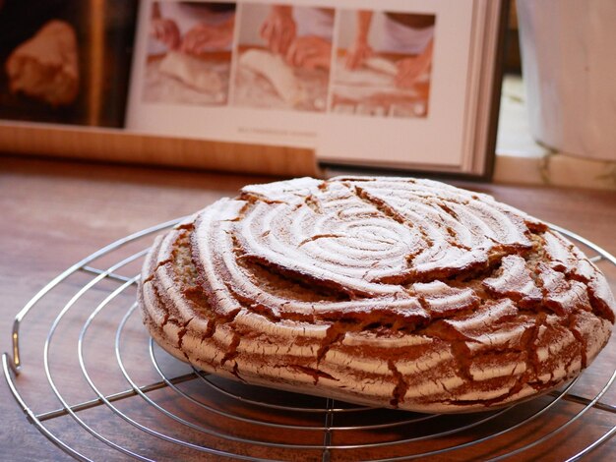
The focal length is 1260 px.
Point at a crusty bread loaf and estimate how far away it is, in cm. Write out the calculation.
Position in the image: (375, 295)
Edges: (143, 275), (611, 315)
Span in pixels = √((611 - 143)² + (315 - 275)²) = 470 px
Real span ≈ 24.5 cm
Distance from the camera = focal length · real span / span in pixels = 1260 · 24.5 / 470 = 65.7 cm
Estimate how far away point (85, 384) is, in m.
0.689
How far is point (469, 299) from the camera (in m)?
0.644
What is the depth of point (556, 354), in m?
0.638
